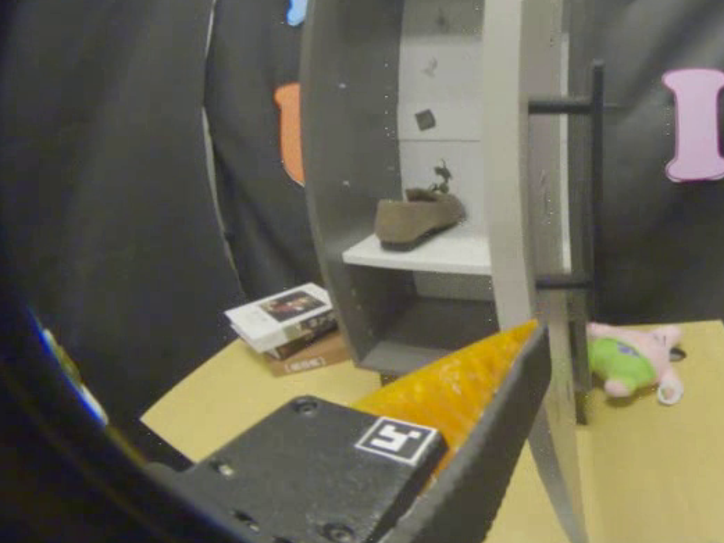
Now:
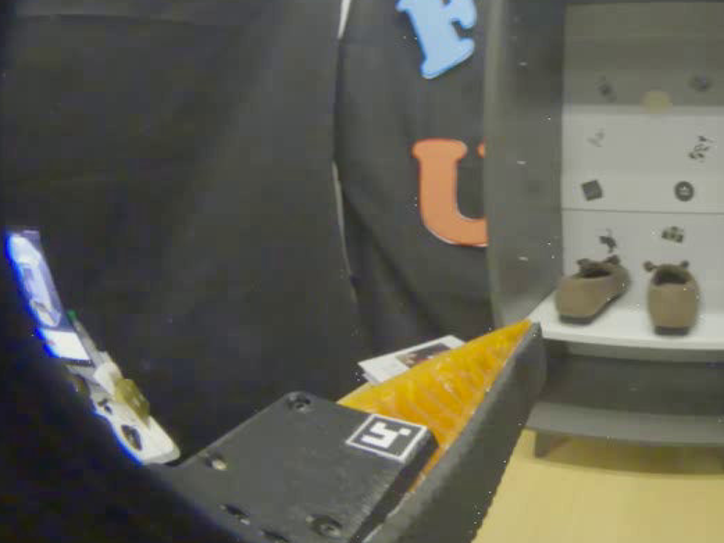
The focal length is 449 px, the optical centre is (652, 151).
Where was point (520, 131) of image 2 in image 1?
[347, 61]
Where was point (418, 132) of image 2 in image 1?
[279, 79]
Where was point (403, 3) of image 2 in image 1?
out of view
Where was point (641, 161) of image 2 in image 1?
[472, 90]
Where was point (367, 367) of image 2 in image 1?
[232, 316]
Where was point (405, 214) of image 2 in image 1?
[269, 163]
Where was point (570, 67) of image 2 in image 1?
[410, 1]
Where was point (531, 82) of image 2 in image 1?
[364, 14]
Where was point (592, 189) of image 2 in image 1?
[425, 119]
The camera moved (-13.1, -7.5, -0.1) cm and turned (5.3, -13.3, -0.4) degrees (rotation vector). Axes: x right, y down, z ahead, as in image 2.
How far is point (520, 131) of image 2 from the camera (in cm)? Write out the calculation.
Match in image 1: (347, 61)
Lens distortion: too large to triangulate
Depth by eye ≈ 66.0 cm
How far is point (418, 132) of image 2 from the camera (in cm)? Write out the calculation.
Match in image 1: (279, 79)
Lens distortion: too large to triangulate
Depth by eye ≈ 105.0 cm
